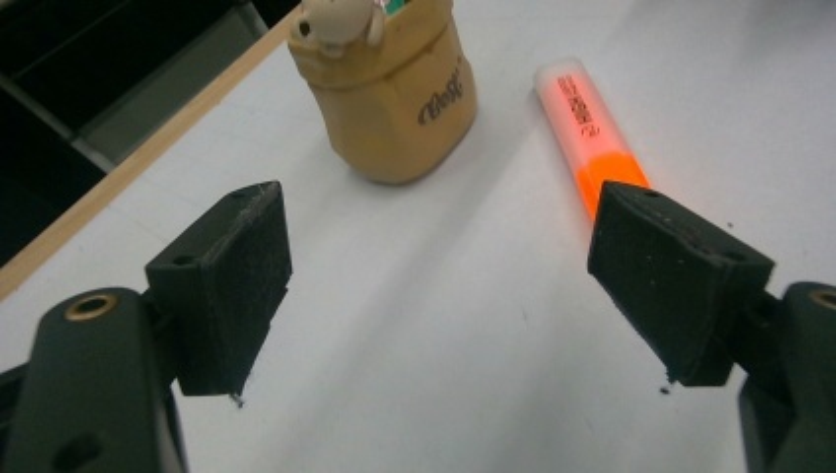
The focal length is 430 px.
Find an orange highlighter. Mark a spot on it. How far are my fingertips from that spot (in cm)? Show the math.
Where the fingertips would meet: at (437, 218), depth ≈ 10.8 cm
Orange highlighter: at (594, 144), depth ≈ 17.9 cm
Ahead = object depth - fingertip depth = 17.9 - 10.8 = 7.1 cm
Right of the fingertips ≈ 6.9 cm
Down from the fingertips ≈ -3.4 cm
Total distance = sqrt(ahead^2 + right^2 + down^2) = sqrt(7.1^2 + 6.9^2 + (-3.4)^2) = 10.5 cm
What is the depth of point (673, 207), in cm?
8.9
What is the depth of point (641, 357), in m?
0.138
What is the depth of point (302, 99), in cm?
31.9
